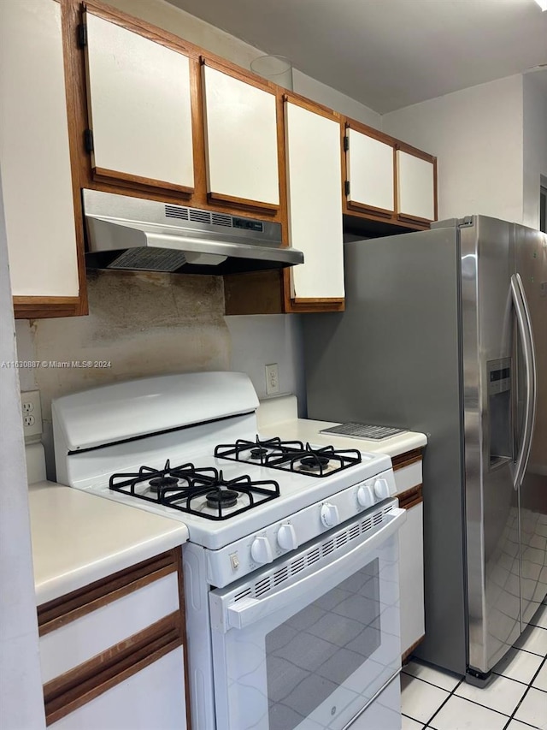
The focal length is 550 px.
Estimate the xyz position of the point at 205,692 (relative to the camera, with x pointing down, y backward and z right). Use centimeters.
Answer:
(73, -122, -15)

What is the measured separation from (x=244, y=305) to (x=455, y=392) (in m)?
0.85

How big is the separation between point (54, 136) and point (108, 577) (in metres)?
1.00

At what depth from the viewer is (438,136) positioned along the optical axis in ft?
9.80

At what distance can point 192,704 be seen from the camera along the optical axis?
1256 mm

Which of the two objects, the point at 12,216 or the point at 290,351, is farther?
the point at 290,351

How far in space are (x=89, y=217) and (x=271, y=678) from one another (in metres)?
1.21

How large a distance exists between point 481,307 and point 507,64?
147 cm

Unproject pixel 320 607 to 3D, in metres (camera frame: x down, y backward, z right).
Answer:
(0.64, -1.45, 0.12)

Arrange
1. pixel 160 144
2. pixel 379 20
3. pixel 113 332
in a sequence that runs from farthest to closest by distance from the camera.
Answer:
1. pixel 379 20
2. pixel 113 332
3. pixel 160 144

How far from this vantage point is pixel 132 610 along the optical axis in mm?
1129

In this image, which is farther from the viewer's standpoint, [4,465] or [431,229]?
[431,229]

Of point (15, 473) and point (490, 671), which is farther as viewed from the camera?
point (490, 671)

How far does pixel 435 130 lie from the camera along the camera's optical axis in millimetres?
2994

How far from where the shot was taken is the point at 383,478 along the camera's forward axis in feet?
5.61

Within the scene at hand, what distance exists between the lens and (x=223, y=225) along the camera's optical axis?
1.69 meters

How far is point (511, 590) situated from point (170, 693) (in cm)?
150

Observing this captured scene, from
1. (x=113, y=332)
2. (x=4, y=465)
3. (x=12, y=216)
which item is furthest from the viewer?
(x=113, y=332)

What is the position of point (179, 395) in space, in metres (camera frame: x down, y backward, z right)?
(0.10, -1.86, -0.32)

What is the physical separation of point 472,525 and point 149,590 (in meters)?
1.27

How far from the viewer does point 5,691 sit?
0.75m

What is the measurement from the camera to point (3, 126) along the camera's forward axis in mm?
1207

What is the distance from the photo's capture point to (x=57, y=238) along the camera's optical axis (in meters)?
1.32
